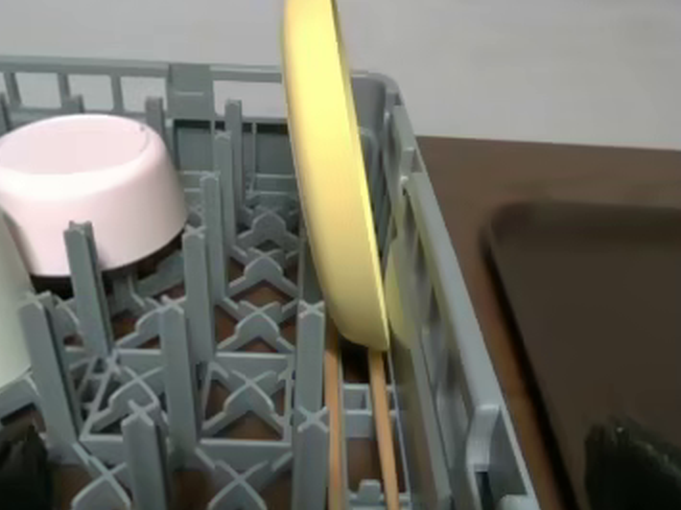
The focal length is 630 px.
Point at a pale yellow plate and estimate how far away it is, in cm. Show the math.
Location: (327, 140)
Opposite edges: (296, 164), (361, 154)
Span in the image = √((361 − 296)² + (164 − 154)²) = 66 px
Physical span ≈ 2.8 cm
Depth = focal length × physical span / span in the image = 630 × 2.8 / 66 = 26.7 cm
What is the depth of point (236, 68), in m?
0.477
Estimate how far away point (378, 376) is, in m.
0.348
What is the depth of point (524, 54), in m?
0.575
